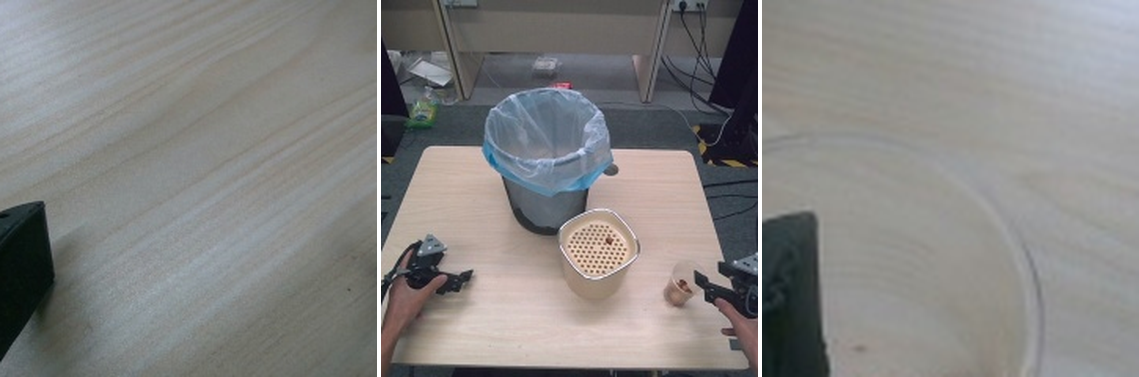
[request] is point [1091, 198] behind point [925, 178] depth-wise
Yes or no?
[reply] Yes.
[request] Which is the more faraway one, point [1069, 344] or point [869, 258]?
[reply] Point [1069, 344].
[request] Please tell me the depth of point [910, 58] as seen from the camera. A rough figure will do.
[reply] 29 cm.
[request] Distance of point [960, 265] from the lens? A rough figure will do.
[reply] 16 cm.
